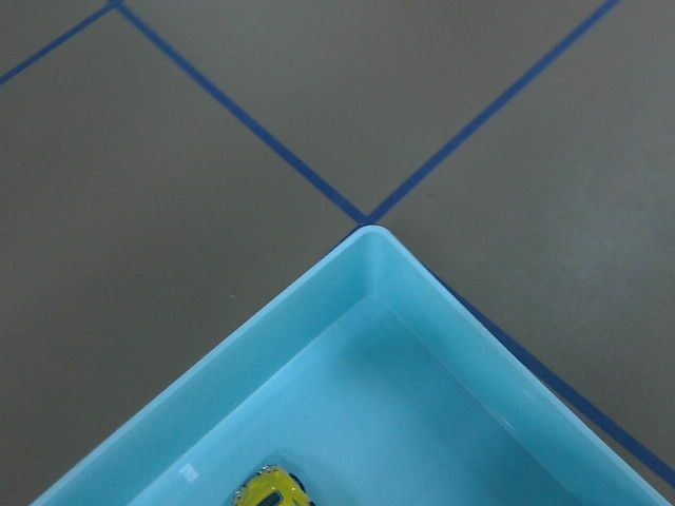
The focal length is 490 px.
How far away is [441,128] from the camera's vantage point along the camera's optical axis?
469mm

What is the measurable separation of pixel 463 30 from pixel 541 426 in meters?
0.398

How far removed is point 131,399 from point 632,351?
0.404 metres

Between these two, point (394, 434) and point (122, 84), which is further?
point (122, 84)

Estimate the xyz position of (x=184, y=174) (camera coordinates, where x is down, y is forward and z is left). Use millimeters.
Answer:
(-73, 465, 147)

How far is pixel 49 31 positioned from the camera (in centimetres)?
54.4

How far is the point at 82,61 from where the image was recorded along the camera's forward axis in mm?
524

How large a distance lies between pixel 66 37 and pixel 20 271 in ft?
0.903

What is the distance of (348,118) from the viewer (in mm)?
478

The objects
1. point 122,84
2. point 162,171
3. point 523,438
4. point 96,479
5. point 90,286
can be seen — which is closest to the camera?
point 96,479

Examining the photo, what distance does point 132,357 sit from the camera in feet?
1.326

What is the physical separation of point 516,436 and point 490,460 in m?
0.025

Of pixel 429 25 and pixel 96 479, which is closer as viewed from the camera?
pixel 96 479

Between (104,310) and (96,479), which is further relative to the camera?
(104,310)

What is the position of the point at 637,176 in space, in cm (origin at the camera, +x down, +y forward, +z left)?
(-6.8, 43.9, -27.1)

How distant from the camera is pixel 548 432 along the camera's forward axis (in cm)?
30.6

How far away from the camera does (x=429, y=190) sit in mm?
446

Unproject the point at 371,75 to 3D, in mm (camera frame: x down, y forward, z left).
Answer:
(-179, 494, -35)

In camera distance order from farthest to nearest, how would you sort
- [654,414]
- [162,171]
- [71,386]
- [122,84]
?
[122,84]
[162,171]
[71,386]
[654,414]

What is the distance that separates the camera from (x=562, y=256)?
1.384ft

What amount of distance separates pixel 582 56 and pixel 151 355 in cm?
49.8

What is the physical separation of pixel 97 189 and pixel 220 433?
10.40 inches

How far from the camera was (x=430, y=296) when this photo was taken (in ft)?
1.059
